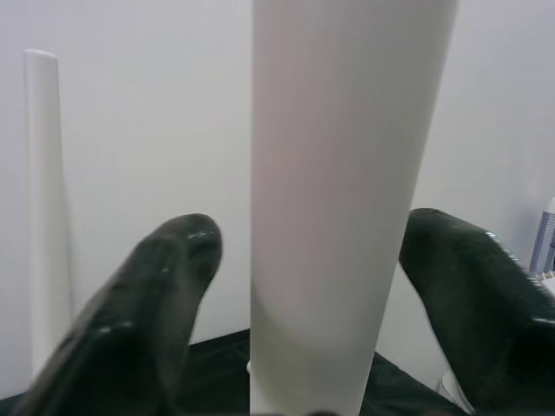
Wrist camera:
[request] Tell me the distance between the camera and the white leg @ (338, 191). Round it. Don't use digits.
[reply] three inches
[request] Between pixel (307, 113) and pixel (303, 387), which is further from where the shot was taken?
[reply] pixel (303, 387)
[request] Please compute the straight-line distance between pixel (519, 275) and pixel (274, 154). Round it. Don't use digits.
[reply] two inches
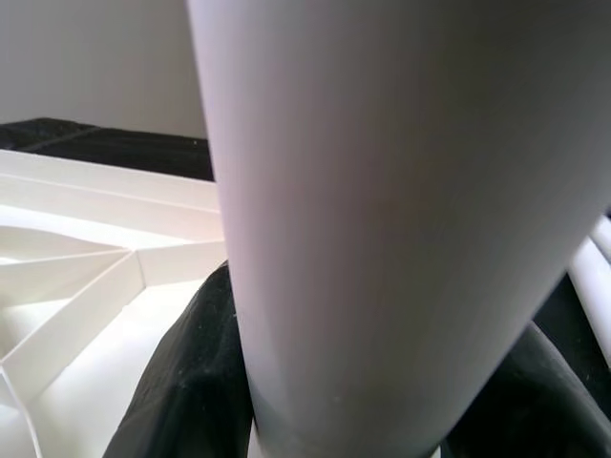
[request] Between pixel (558, 370) and pixel (418, 71), which is further from where the shot was taken?
[reply] pixel (558, 370)
[request] Please compute the straight-line distance between pixel (418, 71) and pixel (329, 267). Round it. Don't use digits.
[reply] one inch
